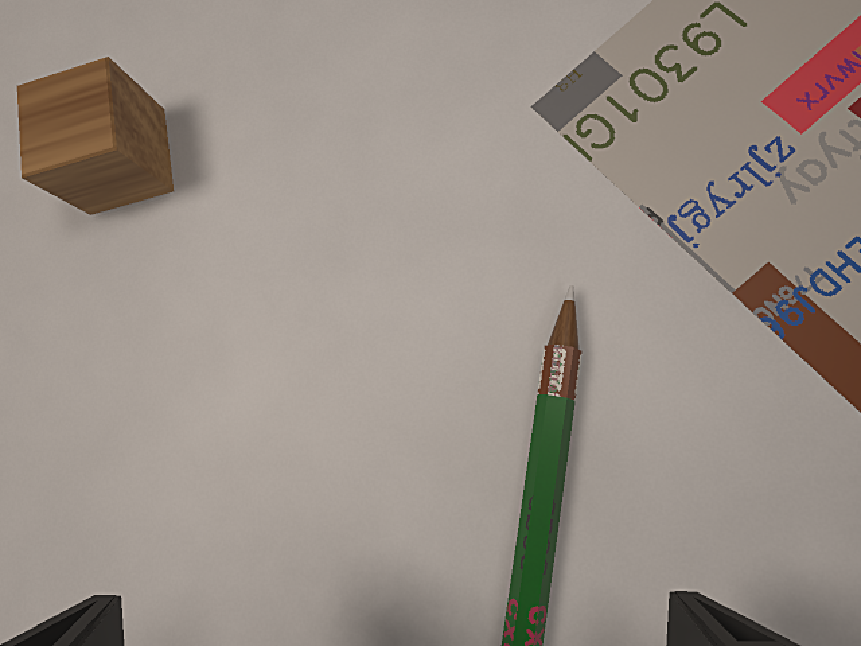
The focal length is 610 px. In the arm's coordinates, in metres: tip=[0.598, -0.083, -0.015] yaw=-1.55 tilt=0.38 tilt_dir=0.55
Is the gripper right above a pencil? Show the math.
Pencil: at (544, 483)
Spot straight below the gripper: (436, 573)
Offset right in the picture ≈ 0.027 m
Offset up in the picture ≈ 0.022 m
Picture right, in the arm's axes = (cos(yaw), sin(yaw)) = (cos(-1.55), sin(-1.55)) = (0.021, -1.000)
Picture up, in the arm's axes = (-sin(yaw), cos(yaw)) = (1.000, 0.021)
Move = offset right * picture right + offset up * picture up = 0.027 * (0.021, -1.000) + 0.022 * (1.000, 0.021) = (0.023, -0.027) m
Goal = tip + move = (0.598, -0.083) + (0.023, -0.027) = (0.621, -0.110) m
Distance to move = sqrt(0.023^2 + (-0.027)^2) = 0.035 m
Lined up (within 0.02 m)? 0.035 >= 0.02, so no
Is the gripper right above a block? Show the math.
Block: at (93, 137)
Spot straight below the gripper: (436, 573)
Offset right in the picture ≈ -0.087 m
Offset up in the picture ≈ 0.114 m
Picture right, in the arm's axes = (cos(yaw), sin(yaw)) = (cos(-1.55), sin(-1.55)) = (0.021, -1.000)
Picture up, in the arm's axes = (-sin(yaw), cos(yaw)) = (1.000, 0.021)
Move = offset right * picture right + offset up * picture up = -0.087 * (0.021, -1.000) + 0.114 * (1.000, 0.021) = (0.112, 0.089) m
Goal = tip + move = (0.598, -0.083) + (0.112, 0.089) = (0.710, 0.006) m
Distance to move = sqrt(0.112^2 + 0.089^2) = 0.143 m
Lined up (within 0.02 m)? 0.143 >= 0.02, so no
